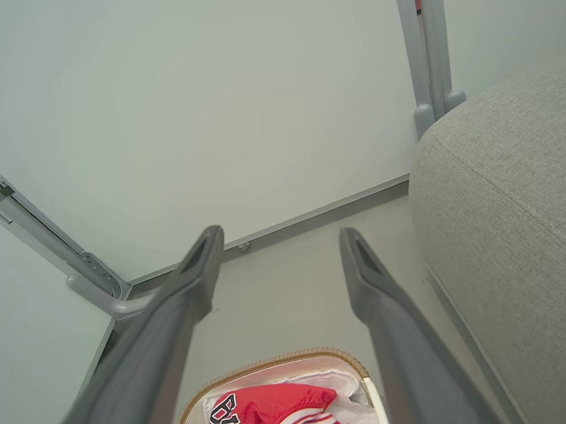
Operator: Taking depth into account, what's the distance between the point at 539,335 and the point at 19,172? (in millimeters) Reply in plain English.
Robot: It's about 884 mm.
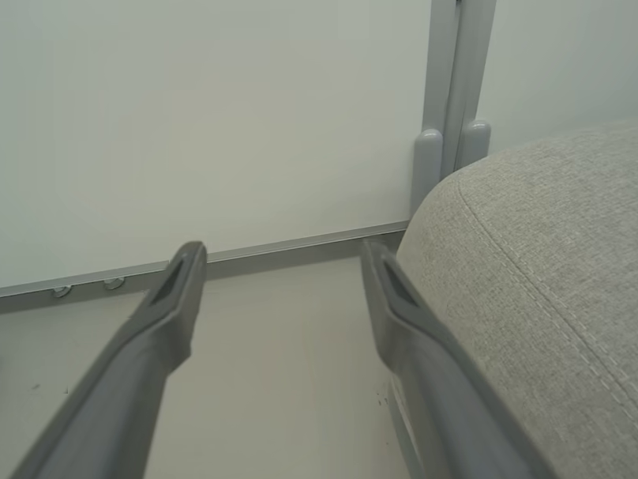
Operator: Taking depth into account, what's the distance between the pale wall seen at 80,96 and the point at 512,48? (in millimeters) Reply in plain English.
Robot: It's about 514 mm.
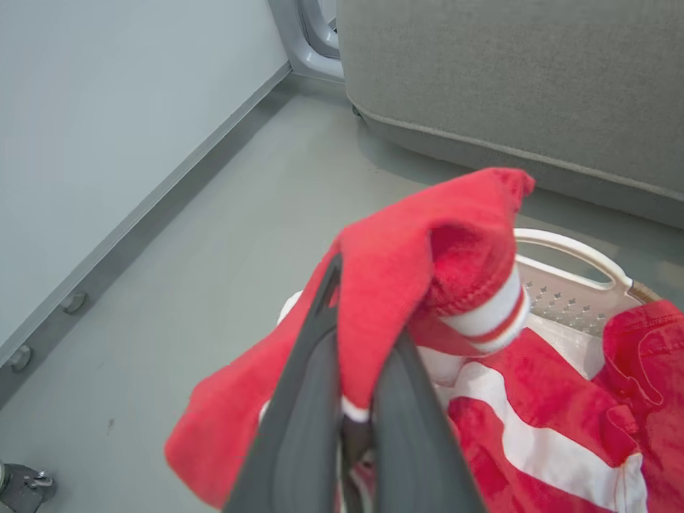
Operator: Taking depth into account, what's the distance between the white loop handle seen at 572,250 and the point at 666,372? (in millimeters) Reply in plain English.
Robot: It's about 95 mm.
